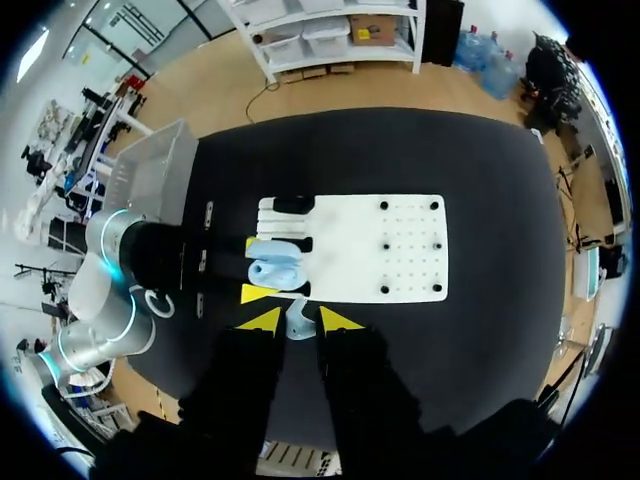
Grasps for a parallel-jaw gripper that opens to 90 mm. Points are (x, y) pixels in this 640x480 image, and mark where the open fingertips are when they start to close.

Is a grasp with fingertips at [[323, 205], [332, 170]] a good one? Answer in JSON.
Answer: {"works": false, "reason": "finger_hits_object"}

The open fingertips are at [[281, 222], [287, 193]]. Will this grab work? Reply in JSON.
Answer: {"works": true}

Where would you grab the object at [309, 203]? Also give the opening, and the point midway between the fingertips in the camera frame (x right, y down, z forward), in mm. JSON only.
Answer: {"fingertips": [[295, 222], [297, 193]], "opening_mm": 45, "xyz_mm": [-17, -39, 320]}

